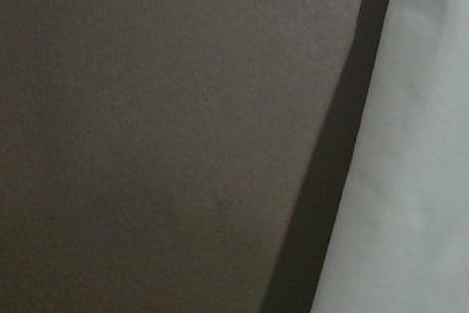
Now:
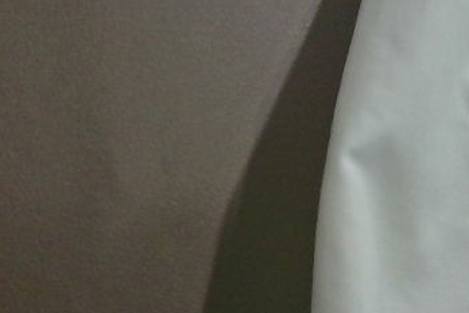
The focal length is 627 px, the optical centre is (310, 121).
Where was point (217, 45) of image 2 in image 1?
[258, 98]
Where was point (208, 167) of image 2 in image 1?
[255, 209]
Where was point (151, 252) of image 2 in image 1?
[210, 289]
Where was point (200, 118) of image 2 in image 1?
[246, 165]
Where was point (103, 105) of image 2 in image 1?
[163, 160]
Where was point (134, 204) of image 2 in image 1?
[193, 246]
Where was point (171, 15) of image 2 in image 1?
[218, 74]
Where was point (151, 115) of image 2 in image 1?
[205, 165]
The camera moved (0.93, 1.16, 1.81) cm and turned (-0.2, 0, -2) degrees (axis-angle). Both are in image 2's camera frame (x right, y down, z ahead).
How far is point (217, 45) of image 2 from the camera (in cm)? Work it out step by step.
Match in image 1: (258, 98)
Lens distortion: small
With the camera's turn undone = (258, 98) rotated by (0.2, 0, 2) degrees = (259, 94)
Shift in y = 94 - 45 = 49 px
Pixels from centre = 94 - 121 = -27 px
Depth = (focal length · move down - pixels from centre · move ahead) / shift = (627 · 1.16 - (-27) · 1.81) / 49 = (727.32 - (-48.87)) / 49 = 776.19 / 49 = 15.8 cm
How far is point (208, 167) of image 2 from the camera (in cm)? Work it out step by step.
Match in image 1: (255, 209)
Lens distortion: small
With the camera's turn undone = (255, 209) rotated by (0.2, 0, 2) degrees = (252, 205)
Shift in x = 252 - 208 = 44 px
Pixels from centre = 252 - 310 = -58 px
Depth = (focal length · move right - pixels from centre · move ahead) / shift = (627 · 0.93 - (-58) · 1.81) / 44 = (583.11 - (-104.98)) / 44 = 688.09 / 44 = 15.6 cm
